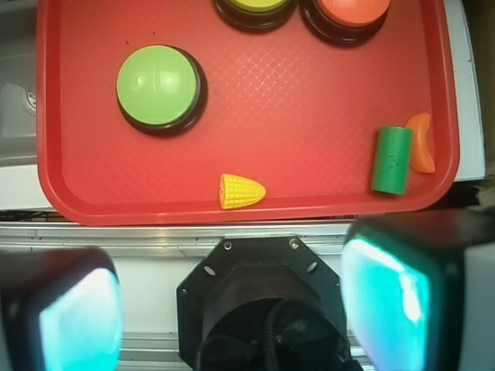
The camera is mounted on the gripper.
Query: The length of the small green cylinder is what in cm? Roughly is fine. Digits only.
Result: 6
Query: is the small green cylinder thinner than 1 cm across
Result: No
